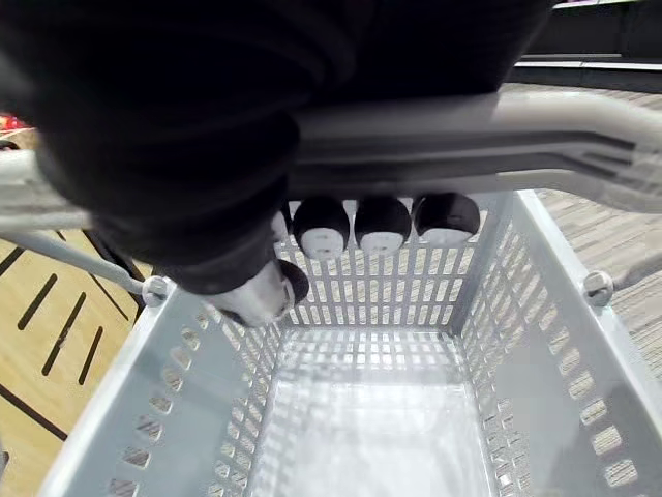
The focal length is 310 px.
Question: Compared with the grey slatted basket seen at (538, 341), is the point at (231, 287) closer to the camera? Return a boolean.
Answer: true

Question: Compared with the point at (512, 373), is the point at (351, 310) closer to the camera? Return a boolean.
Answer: false

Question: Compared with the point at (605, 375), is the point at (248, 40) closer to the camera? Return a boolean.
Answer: true

